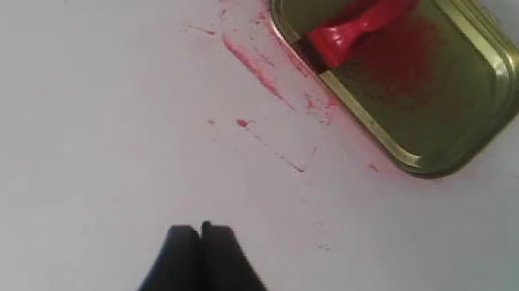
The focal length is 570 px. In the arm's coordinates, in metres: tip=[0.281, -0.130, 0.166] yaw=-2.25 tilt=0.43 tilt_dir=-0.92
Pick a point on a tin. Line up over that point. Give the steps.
Tin: pixel (438, 92)
Going straight down, the gripper lands at: (158, 201)
Gap right in the picture ≈ 0.142 m
Gap up in the picture ≈ 0.054 m
Picture right, in the arm's axes = (cos(yaw), sin(yaw)) = (cos(-2.25), sin(-2.25)) = (-0.628, -0.778)
Picture up, in the arm's axes = (-sin(yaw), cos(yaw)) = (0.778, -0.628)
Move = gap right × picture right + gap up × picture up = 0.142 × (-0.628, -0.778) + 0.054 × (0.778, -0.628) = (-0.047, -0.144) m
New position = tip + move = (0.281, -0.130) + (-0.047, -0.144) = (0.234, -0.274) m
Length of the move = √((-0.047)² + (-0.144)²) = 0.151 m
Lined up before moving (within 0.02 m)? 0.151 ≥ 0.02, so no
